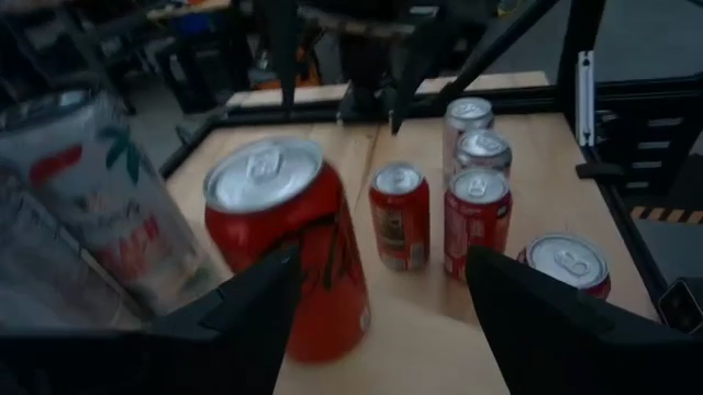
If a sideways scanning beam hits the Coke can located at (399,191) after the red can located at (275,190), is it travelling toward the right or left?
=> right
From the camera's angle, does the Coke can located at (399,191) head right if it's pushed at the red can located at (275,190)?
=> no
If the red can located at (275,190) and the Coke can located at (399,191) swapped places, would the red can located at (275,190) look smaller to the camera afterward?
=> yes
